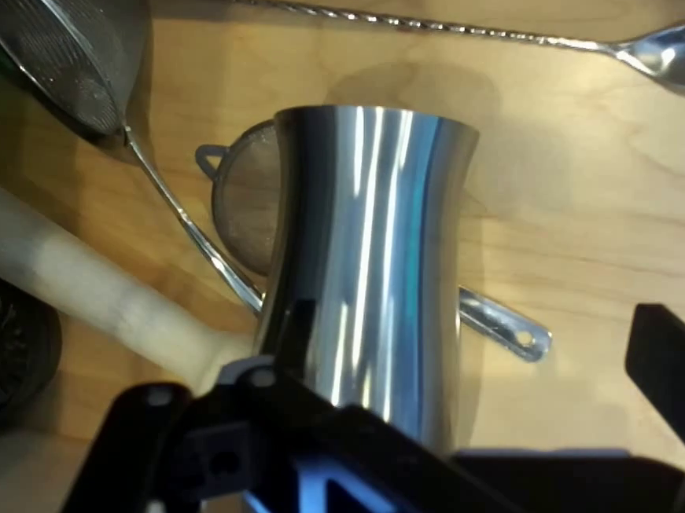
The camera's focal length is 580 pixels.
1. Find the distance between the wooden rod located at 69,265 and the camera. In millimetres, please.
275 mm
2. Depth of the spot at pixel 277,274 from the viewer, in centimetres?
22.2 cm
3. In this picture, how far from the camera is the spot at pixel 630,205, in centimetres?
24.4 cm
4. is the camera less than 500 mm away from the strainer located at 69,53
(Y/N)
Y
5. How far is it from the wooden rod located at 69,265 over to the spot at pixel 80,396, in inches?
3.2 in
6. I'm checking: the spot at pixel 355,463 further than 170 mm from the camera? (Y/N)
N
